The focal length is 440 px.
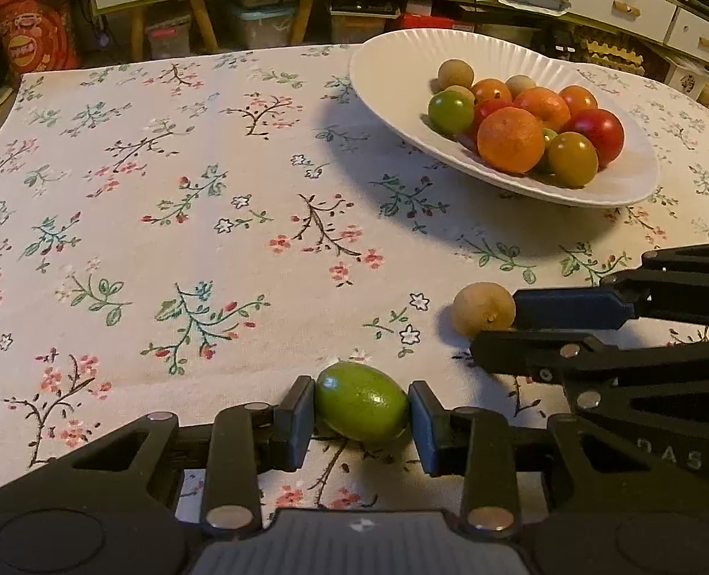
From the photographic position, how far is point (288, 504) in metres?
0.140

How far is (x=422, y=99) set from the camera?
270 millimetres

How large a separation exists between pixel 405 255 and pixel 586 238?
4.30 inches

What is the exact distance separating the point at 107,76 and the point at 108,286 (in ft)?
0.791

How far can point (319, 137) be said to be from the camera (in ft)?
0.857

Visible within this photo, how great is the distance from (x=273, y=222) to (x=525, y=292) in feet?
0.407

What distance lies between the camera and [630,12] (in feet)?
3.282

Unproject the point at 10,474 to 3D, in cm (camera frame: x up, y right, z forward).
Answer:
(-7.5, -13.9, 12.7)

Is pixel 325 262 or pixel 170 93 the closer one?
pixel 325 262

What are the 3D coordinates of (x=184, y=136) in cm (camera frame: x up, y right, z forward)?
(9.6, -10.8, 25.5)

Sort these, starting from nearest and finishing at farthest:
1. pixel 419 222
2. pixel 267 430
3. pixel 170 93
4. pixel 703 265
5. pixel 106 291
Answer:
pixel 267 430
pixel 703 265
pixel 106 291
pixel 419 222
pixel 170 93

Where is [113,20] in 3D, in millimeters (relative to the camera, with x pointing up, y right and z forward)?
(721, -653, 904)

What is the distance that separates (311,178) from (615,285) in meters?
0.164

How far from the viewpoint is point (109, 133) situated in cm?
25.9

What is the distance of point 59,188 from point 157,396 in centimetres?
16.2

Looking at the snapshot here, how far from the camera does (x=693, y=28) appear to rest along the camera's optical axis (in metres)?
1.024

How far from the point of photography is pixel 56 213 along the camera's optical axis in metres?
0.211

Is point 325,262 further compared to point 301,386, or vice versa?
point 325,262

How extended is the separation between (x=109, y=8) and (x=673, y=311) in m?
1.225

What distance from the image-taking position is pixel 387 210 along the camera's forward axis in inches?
9.03

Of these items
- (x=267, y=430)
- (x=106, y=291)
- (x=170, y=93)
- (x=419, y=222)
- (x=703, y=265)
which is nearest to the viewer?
(x=267, y=430)

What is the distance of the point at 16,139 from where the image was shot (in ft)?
0.838

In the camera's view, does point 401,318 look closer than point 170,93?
Yes
